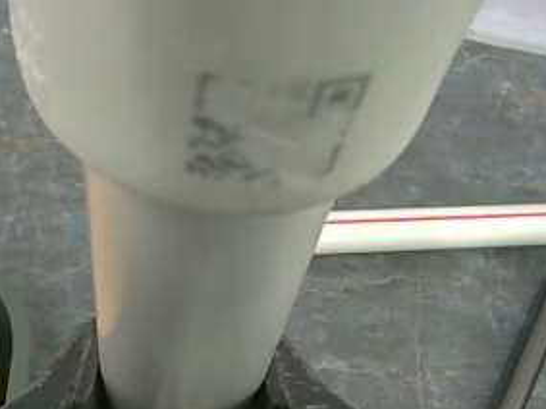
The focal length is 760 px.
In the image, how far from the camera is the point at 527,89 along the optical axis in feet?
1.834

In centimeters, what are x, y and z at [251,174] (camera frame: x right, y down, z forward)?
(-0.2, -0.3, 6.6)

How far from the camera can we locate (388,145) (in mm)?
70

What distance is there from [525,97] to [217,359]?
500mm

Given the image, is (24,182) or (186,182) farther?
(24,182)

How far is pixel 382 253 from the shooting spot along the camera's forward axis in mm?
468

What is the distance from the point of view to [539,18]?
584 mm

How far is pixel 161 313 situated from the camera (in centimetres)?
9.0

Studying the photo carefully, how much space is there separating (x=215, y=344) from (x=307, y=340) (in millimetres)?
340

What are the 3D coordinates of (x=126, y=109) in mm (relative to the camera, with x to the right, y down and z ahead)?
(-12, -8, 62)

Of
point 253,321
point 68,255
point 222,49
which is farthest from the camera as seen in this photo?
point 68,255

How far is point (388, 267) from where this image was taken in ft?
1.520

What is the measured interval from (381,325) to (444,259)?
0.208ft

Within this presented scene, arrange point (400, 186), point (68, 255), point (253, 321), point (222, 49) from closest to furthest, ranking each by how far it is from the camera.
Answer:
1. point (222, 49)
2. point (253, 321)
3. point (68, 255)
4. point (400, 186)

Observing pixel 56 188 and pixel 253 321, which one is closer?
pixel 253 321

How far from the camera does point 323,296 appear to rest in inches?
17.54

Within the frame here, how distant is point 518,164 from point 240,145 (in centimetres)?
48.6

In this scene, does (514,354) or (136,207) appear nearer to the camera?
(136,207)

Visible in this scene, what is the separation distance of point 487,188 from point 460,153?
3.0 cm

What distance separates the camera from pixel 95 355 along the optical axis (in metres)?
0.123

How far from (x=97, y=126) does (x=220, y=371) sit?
4.8 cm

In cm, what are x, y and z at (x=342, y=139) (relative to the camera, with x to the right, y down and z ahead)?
(0.6, -0.5, 6.5)

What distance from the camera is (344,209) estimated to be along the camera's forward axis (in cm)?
47.8
